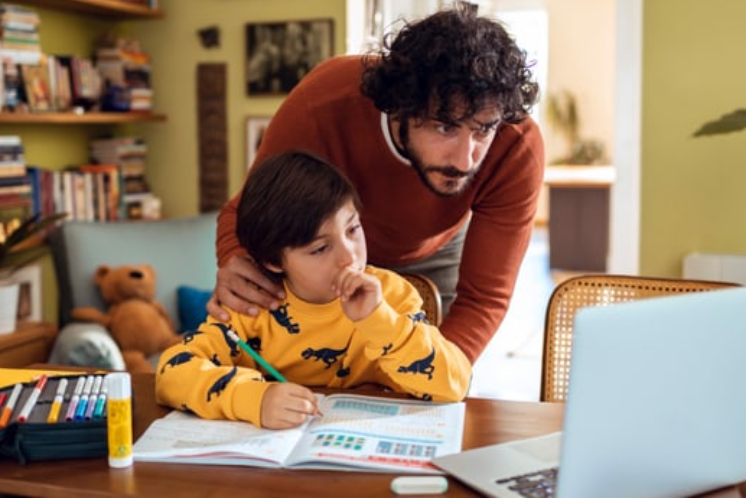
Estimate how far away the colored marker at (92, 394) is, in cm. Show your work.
Edge pixels: (96, 376), (84, 419)
True size across the view ~ 6.0 cm
Apparent size = sqrt((96 - 84)**2 + (419 - 376)**2) = 45 px
Focal length ~ 900 px
Depth = focal length * true size / apparent size = 900 * 6.0 / 45 = 120.0 cm
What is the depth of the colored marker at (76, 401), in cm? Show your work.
Edge pixels: (82, 376), (67, 420)
True size across the view ~ 6.1 cm
Apparent size = sqrt((82 - 67)**2 + (420 - 376)**2) = 46 px
Depth = focal length * true size / apparent size = 900 * 6.1 / 46 = 119.3 cm
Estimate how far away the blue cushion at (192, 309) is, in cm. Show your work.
Edge pixels: (190, 286), (190, 333)
True size across the view ~ 16.4 cm
Apparent size = 333 - 286 = 47 px
Depth = focal length * true size / apparent size = 900 * 16.4 / 47 = 314.0 cm
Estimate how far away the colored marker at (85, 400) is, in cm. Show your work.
Edge pixels: (91, 375), (77, 420)
True size across the view ~ 6.1 cm
Apparent size = sqrt((91 - 77)**2 + (420 - 375)**2) = 47 px
Depth = focal length * true size / apparent size = 900 * 6.1 / 47 = 116.8 cm
